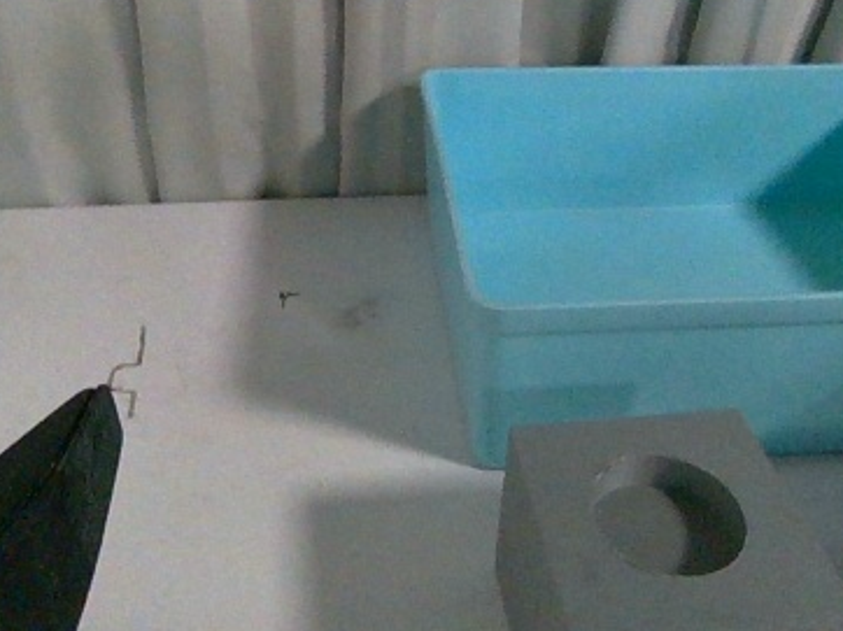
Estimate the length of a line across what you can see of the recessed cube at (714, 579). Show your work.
Real size ≈ 12.4 cm
Endpoints: (499, 579), (839, 579)
Size in the image = 839 - 499 = 340 px
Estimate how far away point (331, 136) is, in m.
0.613
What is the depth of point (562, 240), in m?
0.594
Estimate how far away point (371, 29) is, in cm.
55.9
